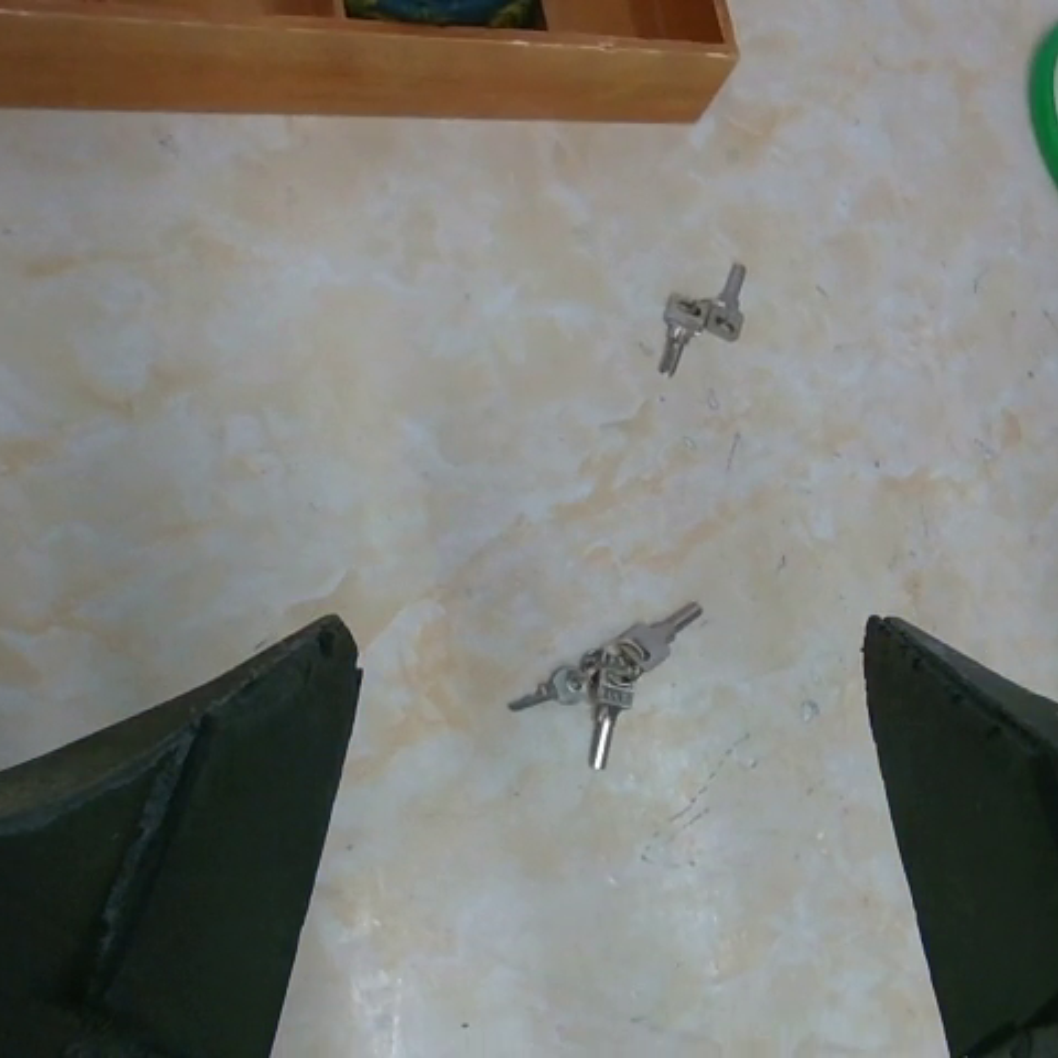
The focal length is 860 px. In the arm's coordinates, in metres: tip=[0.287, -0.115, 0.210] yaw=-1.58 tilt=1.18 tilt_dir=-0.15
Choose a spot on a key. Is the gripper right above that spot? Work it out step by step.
Key: at (655, 638)
Where the gripper would land: (460, 718)
Offset right in the image ≈ 0.079 m
Offset up in the image ≈ 0.034 m
Image right, in the arm's axes = (cos(yaw), sin(yaw)) = (cos(-1.58), sin(-1.58)) = (-0.009, -1.000)
Image up, in the arm's axes = (-sin(yaw), cos(yaw)) = (1.000, -0.009)
Move = offset right · image right + offset up · image up = 0.079 · (-0.009, -1.000) + 0.034 · (1.000, -0.009) = (0.033, -0.079) m
New position = tip + move = (0.287, -0.115) + (0.033, -0.079) = (0.320, -0.194) m
Length of the move = √(0.033² + (-0.079)²) = 0.086 m
Lined up (within 0.02 m)? 0.086 ≥ 0.02, so no
